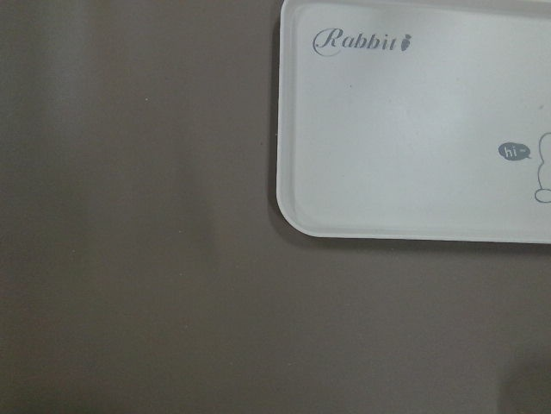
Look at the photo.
1. i need the depth for the point at <380, 109>
Answer in centimeters. No need to be exact. Number only.
34
2. From the camera, how far is the point at <541, 343>? Answer in centimeters. No need to be exact. Number only.
31
3. I'm checking: the point at <102, 24> further than 50 cm from the camera?
No.
4. Q: distance between the point at <203, 35> and the point at <102, 24>? Answer in centimeters. No need to be exact. Number only.
8
